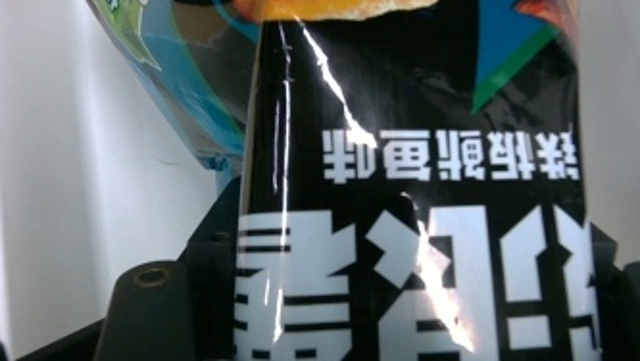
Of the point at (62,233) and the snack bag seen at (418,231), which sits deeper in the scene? Looks like the point at (62,233).
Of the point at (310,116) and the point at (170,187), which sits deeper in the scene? Looks like the point at (170,187).
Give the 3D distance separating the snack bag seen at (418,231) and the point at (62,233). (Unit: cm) Best guess: 12 centimeters.
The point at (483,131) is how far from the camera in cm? It's 6 centimeters away.
